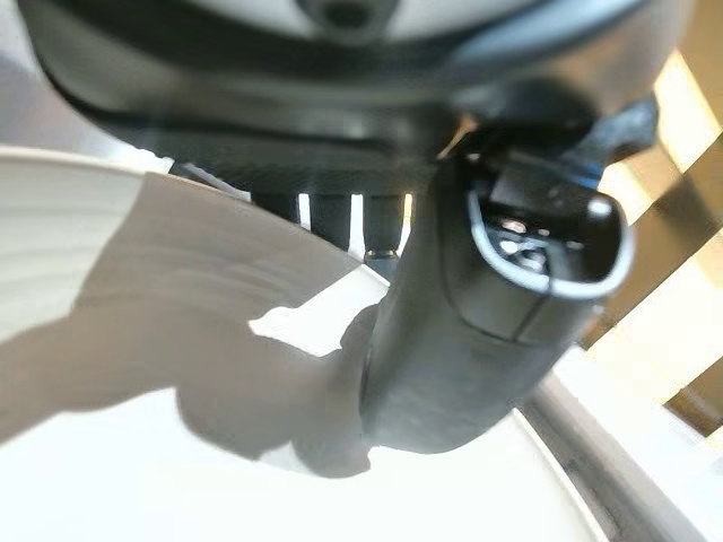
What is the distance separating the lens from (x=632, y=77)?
0.046m

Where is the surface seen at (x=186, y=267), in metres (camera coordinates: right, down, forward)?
(-0.055, -0.005, 0.100)

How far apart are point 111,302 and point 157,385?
25 millimetres

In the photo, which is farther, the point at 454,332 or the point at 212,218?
the point at 212,218

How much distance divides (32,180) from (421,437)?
105mm

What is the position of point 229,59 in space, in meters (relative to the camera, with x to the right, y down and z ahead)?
(-0.020, -0.030, 0.046)

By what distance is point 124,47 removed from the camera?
0.045 metres

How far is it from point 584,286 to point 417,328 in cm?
2.7

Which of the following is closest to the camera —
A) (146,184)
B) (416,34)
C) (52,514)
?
(416,34)

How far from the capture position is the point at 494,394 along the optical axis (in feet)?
0.214

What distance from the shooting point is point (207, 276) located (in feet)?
0.338

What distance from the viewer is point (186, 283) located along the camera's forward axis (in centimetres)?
10.1

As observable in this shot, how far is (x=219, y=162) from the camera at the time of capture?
0.071m

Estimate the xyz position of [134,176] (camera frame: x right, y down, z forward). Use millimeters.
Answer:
(-62, -28, 89)

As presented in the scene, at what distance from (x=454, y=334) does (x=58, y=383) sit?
0.285 ft

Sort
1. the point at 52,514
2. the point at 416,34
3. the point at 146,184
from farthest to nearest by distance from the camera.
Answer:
the point at 146,184
the point at 52,514
the point at 416,34

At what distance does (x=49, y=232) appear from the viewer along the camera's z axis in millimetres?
80

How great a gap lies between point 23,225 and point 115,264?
0.019 metres

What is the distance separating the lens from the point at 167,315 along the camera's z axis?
0.098m

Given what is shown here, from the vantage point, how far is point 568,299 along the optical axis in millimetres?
47

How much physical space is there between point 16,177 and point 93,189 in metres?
0.014

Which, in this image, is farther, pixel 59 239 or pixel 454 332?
pixel 59 239
